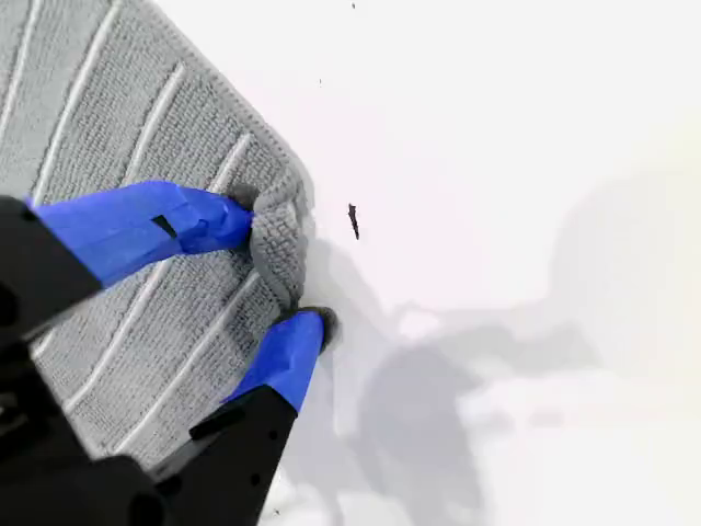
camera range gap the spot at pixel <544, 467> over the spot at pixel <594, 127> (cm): 3
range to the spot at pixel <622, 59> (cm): 10
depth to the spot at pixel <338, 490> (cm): 16
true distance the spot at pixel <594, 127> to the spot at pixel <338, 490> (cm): 13
